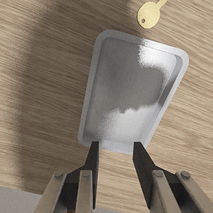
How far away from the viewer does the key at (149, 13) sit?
5.4 inches
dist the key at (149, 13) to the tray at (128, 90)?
3.4 inches
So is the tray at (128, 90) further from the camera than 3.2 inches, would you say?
yep
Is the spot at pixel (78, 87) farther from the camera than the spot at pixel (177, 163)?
nope
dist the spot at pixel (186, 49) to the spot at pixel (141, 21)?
2.6 inches
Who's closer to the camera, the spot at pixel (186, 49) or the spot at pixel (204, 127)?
the spot at pixel (186, 49)
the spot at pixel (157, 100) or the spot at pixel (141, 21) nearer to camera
the spot at pixel (141, 21)
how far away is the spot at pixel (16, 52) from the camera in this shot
6.3 inches
